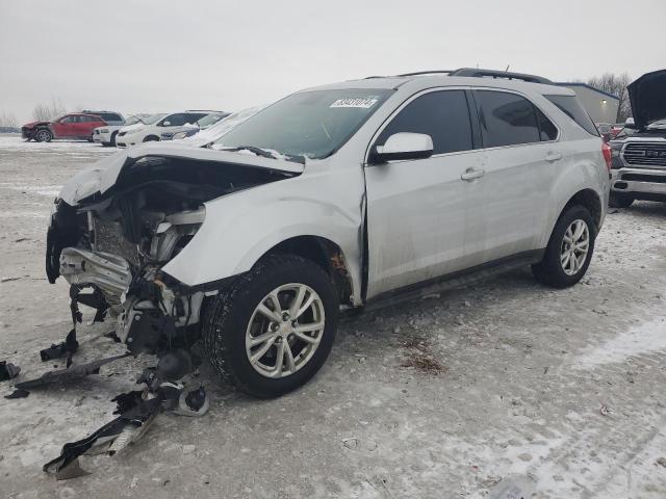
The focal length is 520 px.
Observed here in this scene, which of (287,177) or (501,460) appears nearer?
(501,460)

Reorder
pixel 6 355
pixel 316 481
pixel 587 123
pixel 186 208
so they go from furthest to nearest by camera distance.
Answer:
pixel 587 123 > pixel 6 355 > pixel 186 208 > pixel 316 481

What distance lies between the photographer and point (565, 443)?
2.57 metres

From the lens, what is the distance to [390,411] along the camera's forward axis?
285 cm

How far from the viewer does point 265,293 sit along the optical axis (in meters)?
2.73

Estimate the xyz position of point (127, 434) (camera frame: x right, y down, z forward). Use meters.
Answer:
(-0.98, 0.88, 2.47)

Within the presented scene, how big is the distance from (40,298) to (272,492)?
321cm

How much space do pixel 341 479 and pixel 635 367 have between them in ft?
7.31

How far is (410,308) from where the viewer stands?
4.36 metres

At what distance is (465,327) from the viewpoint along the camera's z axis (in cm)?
400

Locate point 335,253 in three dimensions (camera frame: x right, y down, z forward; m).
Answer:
(0.02, 0.02, 3.14)

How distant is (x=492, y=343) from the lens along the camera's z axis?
12.3 ft

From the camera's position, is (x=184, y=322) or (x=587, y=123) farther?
(x=587, y=123)

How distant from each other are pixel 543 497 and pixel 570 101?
3.83 meters

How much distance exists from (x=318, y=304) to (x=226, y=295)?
58 centimetres

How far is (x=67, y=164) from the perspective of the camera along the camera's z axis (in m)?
15.5

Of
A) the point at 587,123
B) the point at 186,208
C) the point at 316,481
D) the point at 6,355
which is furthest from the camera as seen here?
the point at 587,123

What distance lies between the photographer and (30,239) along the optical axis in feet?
21.3

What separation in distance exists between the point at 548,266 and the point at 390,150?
95.2 inches

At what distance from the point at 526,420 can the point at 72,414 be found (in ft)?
7.90

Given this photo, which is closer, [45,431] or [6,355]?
[45,431]

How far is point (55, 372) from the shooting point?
2.92m

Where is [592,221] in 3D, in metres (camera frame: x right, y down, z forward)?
(2.48, -0.26, 4.96)
